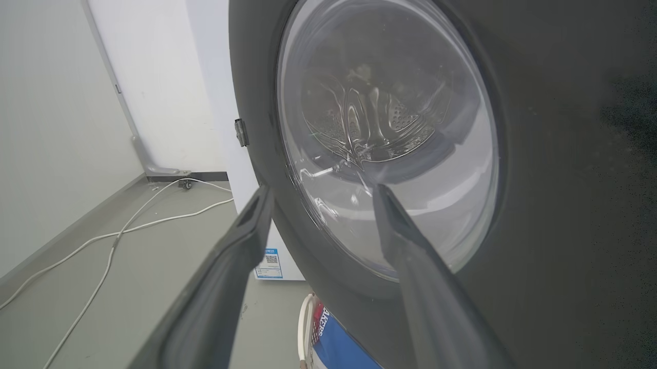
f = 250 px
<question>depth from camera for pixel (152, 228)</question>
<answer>Estimated at 37.3 inches.</answer>
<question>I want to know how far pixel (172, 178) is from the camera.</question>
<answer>About 47.1 inches.</answer>
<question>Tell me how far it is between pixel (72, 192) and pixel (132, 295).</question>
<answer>Somewhere around 18.9 inches.</answer>
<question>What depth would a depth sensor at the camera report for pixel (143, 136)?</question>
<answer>I'd say 44.6 inches.</answer>
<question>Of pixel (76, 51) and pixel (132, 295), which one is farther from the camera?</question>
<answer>Pixel (76, 51) lies farther out.</answer>
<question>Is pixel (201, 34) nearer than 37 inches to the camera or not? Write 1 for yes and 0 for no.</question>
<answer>1</answer>
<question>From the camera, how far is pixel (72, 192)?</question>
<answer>Around 33.6 inches.</answer>
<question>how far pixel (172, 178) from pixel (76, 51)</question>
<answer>Around 23.4 inches, point to point.</answer>
